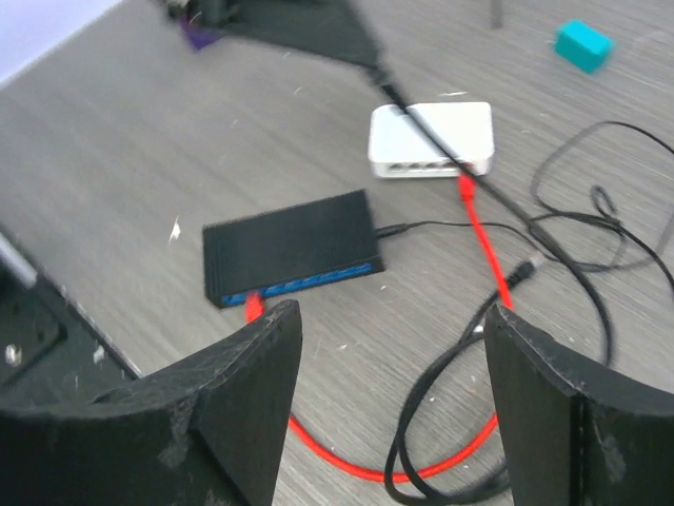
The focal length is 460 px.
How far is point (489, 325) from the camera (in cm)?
14.1
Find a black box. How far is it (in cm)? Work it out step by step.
Position in the image: (296, 248)
Edges: (204, 270), (374, 230)
Span in the image = sqrt((374 - 204)**2 + (270 - 230)**2) = 175 px
Real span ~ 13.7 cm
Depth = focal length * real span / span in the image = 460 * 13.7 / 175 = 36.0 cm
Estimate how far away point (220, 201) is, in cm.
41.6
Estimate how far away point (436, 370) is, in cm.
33.5
